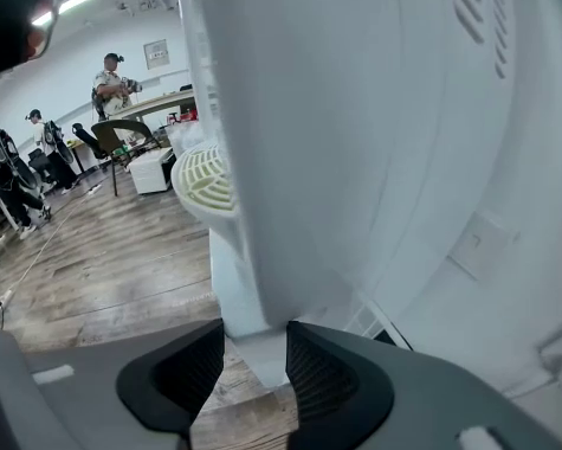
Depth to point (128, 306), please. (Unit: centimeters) Estimated at 44.1 cm.
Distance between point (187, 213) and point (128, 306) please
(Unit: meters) Close to 0.572 m.
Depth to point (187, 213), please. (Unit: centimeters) About 89.8 cm from the camera.
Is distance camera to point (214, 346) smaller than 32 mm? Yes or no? No
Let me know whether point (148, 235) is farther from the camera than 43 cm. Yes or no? Yes
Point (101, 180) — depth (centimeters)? Maybe 174.4 cm.
